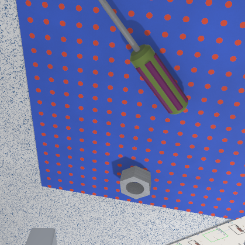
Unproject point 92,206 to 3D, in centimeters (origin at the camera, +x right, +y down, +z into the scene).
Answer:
(-3.9, 10.9, 44.0)

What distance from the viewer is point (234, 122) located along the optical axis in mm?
324

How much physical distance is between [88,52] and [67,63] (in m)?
0.03

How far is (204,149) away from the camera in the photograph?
1.149 feet

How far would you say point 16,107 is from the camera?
0.36 metres

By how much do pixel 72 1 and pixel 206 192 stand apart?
0.811 feet

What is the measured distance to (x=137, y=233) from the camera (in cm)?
46.0

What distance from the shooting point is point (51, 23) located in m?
0.29

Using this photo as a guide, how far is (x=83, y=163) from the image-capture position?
0.39m

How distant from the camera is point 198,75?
0.983 feet

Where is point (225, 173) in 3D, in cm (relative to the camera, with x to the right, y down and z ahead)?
(10.9, 5.4, 36.6)

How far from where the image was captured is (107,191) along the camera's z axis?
1.360 feet

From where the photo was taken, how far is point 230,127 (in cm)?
32.8

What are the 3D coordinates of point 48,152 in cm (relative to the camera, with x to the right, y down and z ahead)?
(-8.5, 3.4, 38.9)
